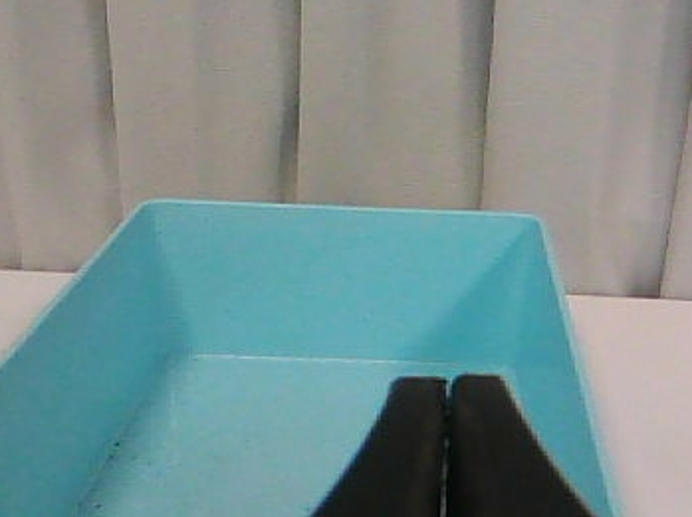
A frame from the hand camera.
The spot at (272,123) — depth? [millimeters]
669 millimetres.

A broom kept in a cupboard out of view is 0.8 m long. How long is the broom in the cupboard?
The broom is 0.8 m long.

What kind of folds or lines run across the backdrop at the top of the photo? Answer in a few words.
Vertical pleats

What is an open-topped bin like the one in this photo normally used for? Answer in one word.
Storage

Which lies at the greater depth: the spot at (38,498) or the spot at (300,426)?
The spot at (300,426).

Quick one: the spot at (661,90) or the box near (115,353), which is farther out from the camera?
The spot at (661,90).

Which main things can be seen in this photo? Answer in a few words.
Blue bin, black gripper, pale curtain, white surface

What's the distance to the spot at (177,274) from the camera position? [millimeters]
590 millimetres.

